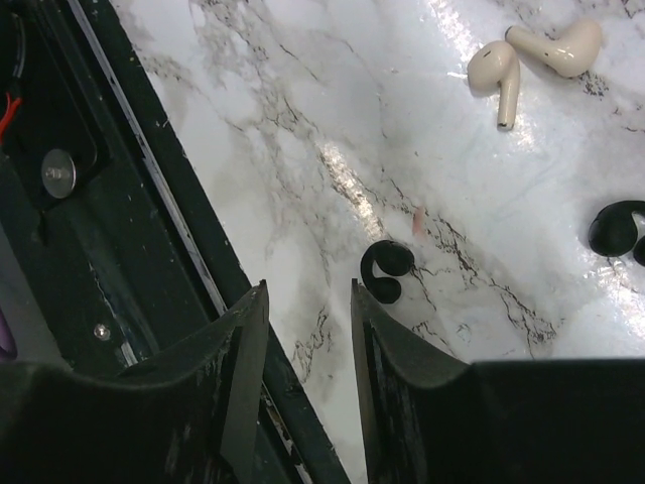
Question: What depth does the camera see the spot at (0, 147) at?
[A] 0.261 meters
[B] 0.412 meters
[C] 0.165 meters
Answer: [A] 0.261 meters

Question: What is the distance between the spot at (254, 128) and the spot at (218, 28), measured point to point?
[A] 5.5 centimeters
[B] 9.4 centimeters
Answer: [A] 5.5 centimeters

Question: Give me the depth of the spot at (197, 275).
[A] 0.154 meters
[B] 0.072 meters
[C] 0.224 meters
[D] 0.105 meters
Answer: [C] 0.224 meters

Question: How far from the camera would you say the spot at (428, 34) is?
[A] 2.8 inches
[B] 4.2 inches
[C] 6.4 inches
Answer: [C] 6.4 inches

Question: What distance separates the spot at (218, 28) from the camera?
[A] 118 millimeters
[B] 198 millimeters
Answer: [B] 198 millimeters

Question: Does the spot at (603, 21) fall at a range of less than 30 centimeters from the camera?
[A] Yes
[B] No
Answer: [A] Yes

